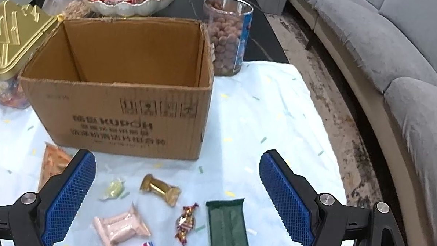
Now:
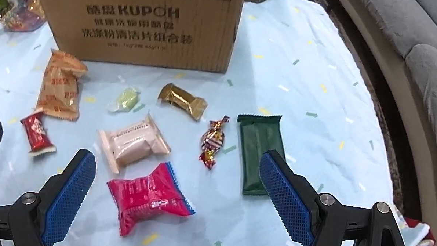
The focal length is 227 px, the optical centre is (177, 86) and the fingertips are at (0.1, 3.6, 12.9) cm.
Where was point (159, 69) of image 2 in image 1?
[140, 159]
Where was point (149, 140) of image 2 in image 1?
[135, 227]
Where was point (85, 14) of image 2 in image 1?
[72, 120]
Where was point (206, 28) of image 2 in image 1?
[176, 135]
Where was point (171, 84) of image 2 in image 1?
[150, 176]
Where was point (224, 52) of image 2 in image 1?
[193, 148]
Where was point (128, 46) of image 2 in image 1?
[111, 143]
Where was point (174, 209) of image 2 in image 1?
out of view
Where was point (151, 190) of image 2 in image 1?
out of view
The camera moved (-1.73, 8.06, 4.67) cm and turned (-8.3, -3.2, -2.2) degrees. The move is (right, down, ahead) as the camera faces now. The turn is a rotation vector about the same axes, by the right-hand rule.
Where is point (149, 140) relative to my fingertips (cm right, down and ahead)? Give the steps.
Match in image 1: (135, 227)
Lens distortion: too large to triangulate
Depth ≈ 20.6 cm
Right of the camera = (x - centre x) · depth / focal length = (149 - 177) · 20.6 / 227 = -2.5 cm
Down from the camera = (y - centre y) · depth / focal length = (140 - 86) · 20.6 / 227 = 4.9 cm
Offset = (right, down, depth) - fingertips = (-2.5, 4.9, 20.6) - (0.1, 3.6, 12.9) = (-2.6, 1.3, 7.7) cm
Between the fingers? no
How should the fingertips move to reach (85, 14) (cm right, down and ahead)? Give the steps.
Match in image 1: (72, 120)
Lens distortion: too large to triangulate
Depth ≈ 23.2 cm
Right of the camera ≈ -10.4 cm
Down from the camera ≈ -8.2 cm
Offset = (right, down, depth) - fingertips = (-10.4, -8.2, 23.2) - (0.1, 3.6, 12.9) = (-10.5, -11.8, 10.3) cm
Between the fingers? no
